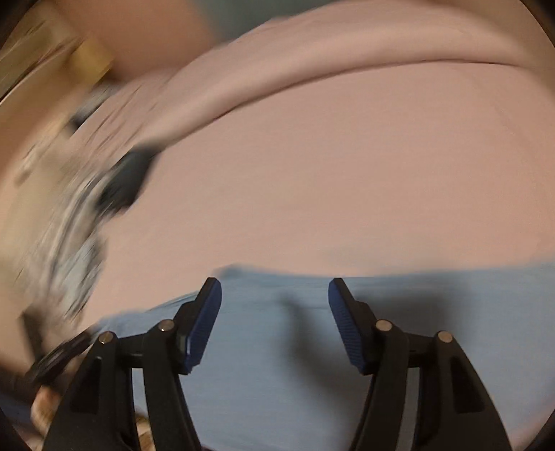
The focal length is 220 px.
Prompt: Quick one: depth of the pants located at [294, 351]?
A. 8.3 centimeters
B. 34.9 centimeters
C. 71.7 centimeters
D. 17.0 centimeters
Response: D.

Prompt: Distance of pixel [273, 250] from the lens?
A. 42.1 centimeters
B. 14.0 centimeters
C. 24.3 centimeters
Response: C.

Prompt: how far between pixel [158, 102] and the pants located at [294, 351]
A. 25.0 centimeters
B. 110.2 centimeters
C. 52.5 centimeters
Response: B.

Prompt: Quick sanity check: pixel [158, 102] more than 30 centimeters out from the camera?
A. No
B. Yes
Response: B.

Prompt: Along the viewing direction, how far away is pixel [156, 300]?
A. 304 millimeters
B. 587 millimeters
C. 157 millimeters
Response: A.

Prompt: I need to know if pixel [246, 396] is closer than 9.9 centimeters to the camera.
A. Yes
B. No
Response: B.

